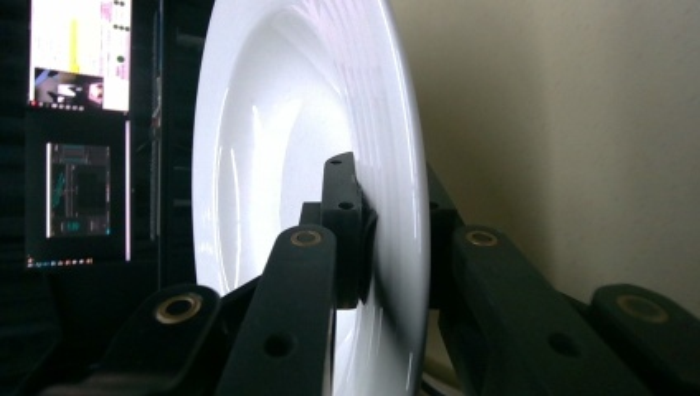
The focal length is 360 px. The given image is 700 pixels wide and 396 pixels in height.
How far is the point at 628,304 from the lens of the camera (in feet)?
0.203

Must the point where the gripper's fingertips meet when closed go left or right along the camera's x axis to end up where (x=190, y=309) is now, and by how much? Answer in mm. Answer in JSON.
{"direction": "left", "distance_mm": 32}

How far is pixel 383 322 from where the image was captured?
8.4 cm

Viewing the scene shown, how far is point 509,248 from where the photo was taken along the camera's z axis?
7.4 cm

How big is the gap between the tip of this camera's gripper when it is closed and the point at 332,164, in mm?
12

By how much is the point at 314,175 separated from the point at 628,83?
5.09 inches

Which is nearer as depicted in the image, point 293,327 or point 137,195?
point 293,327

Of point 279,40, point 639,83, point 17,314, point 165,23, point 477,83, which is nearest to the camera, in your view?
point 639,83

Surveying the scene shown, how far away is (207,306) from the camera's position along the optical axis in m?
0.062

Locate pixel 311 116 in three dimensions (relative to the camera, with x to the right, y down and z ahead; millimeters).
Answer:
(-20, -41, 181)

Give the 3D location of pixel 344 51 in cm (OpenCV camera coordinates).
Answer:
(-0.2, -3.9, 9.5)

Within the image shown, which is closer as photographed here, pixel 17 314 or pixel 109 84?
pixel 109 84

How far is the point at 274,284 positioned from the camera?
0.209ft

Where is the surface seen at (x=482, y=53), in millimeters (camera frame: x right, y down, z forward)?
(50, -55, 135)

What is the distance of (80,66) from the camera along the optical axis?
1.390 meters

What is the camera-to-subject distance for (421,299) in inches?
2.92

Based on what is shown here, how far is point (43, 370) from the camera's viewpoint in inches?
57.09

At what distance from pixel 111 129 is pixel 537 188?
174.5cm

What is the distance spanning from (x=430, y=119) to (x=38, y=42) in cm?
174.8

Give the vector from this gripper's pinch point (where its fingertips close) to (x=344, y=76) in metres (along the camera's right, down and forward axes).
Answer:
(-0.006, -0.029, -0.010)

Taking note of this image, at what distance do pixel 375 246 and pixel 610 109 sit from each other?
0.075m

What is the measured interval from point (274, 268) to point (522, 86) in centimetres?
10.3

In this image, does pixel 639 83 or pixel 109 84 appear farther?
pixel 109 84

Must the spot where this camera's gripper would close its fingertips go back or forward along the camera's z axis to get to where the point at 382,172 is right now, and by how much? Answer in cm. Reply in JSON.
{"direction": "back", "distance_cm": 2.4}

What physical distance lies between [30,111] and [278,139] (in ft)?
5.451

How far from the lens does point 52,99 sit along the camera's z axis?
1.368 meters

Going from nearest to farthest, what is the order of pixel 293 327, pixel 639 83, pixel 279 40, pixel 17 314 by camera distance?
pixel 293 327, pixel 639 83, pixel 279 40, pixel 17 314
